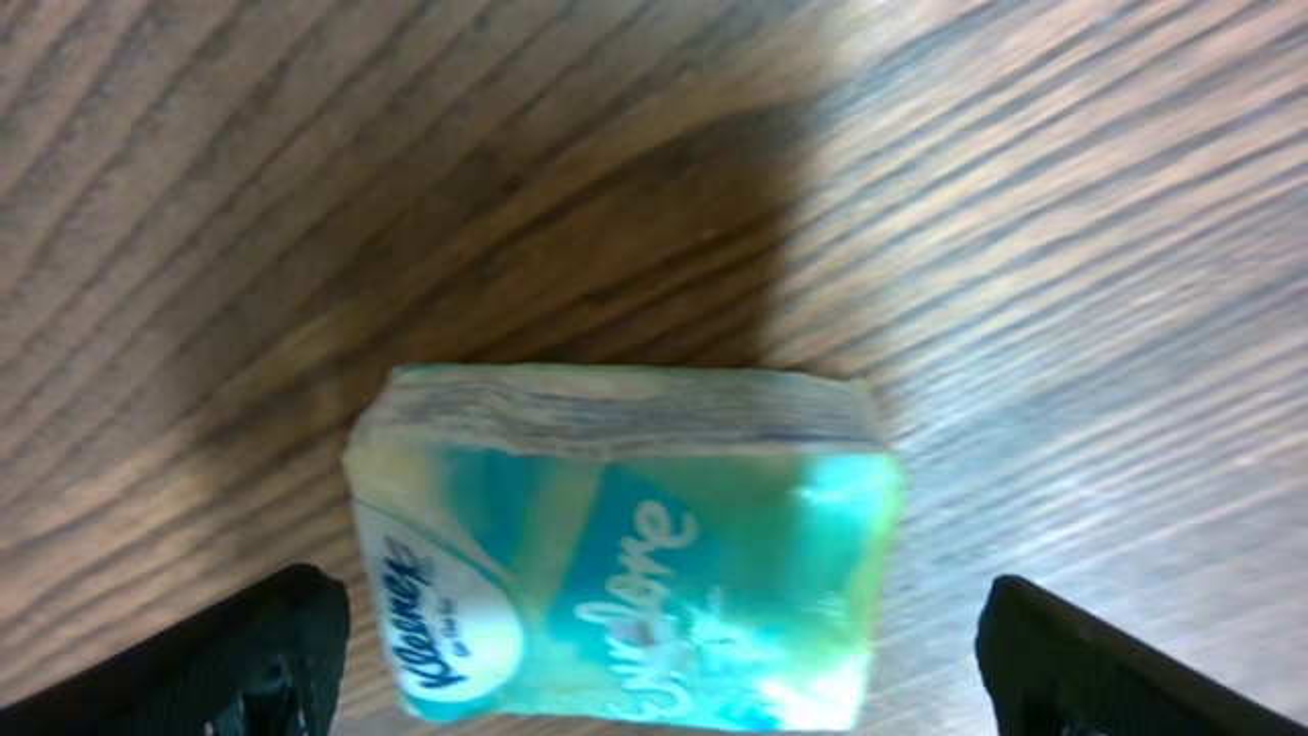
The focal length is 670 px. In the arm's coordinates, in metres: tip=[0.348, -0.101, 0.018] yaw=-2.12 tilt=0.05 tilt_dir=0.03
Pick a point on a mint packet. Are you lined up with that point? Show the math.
Mint packet: at (624, 520)
Spot straight below the gripper: (649, 604)
Error right in the image: about -0.003 m
Error up in the image: about 0.017 m
Image right, in the arm's axes = (cos(yaw), sin(yaw)) = (cos(-2.12), sin(-2.12)) = (-0.522, -0.853)
Image up, in the arm's axes = (-sin(yaw), cos(yaw)) = (0.853, -0.522)
Move = error right * image right + error up * image up = -0.003 * (-0.522, -0.853) + 0.017 * (0.853, -0.522) = (0.016, -0.006) m
Target = tip + move = (0.348, -0.101) + (0.016, -0.006) = (0.364, -0.107) m
Distance to move = sqrt(0.016^2 + (-0.006)^2) = 0.017 m
Lined up (within 0.02 m)? 0.017 < 0.02, so yes
